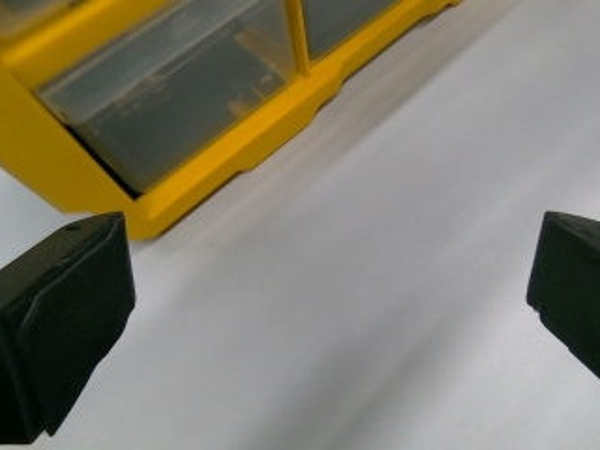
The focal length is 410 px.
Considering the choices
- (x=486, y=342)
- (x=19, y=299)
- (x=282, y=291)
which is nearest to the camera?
(x=19, y=299)

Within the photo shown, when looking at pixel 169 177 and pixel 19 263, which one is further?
pixel 169 177

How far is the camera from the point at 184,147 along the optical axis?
214 mm

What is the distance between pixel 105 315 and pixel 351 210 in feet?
0.520

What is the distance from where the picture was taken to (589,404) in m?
0.169

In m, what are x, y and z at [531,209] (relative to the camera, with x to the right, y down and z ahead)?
(0.121, -0.008, 0.211)

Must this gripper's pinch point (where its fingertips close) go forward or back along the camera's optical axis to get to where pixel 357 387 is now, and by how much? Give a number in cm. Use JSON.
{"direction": "forward", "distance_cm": 6.9}

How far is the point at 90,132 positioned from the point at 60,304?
126mm

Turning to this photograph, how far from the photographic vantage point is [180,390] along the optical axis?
0.191 metres

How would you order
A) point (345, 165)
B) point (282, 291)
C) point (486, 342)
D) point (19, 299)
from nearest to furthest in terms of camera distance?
point (19, 299) < point (486, 342) < point (282, 291) < point (345, 165)

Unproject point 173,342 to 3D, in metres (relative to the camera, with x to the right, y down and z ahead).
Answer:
(-0.063, 0.058, 0.202)

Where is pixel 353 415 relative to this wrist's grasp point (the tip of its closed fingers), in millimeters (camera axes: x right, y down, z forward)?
(13, 76, 64)

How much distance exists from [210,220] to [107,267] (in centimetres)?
14.9

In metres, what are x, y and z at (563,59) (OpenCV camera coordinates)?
(0.166, -0.104, 0.253)

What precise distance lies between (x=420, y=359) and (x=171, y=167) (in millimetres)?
157

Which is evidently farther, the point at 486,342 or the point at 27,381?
the point at 486,342

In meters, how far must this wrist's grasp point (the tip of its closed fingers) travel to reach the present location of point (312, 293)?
0.095

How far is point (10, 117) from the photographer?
0.132 meters

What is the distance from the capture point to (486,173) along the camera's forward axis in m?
0.223

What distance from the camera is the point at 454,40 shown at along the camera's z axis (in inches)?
10.68

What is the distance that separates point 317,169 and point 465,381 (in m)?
0.133

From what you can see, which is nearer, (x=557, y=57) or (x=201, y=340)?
(x=201, y=340)

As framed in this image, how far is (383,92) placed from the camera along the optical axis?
10.17 inches

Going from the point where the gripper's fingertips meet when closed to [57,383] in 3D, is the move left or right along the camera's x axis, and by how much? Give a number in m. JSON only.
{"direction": "left", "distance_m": 0.051}

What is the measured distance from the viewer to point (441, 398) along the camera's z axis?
0.176m

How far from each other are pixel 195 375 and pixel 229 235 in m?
0.074

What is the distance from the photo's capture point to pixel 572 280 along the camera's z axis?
8.0 cm
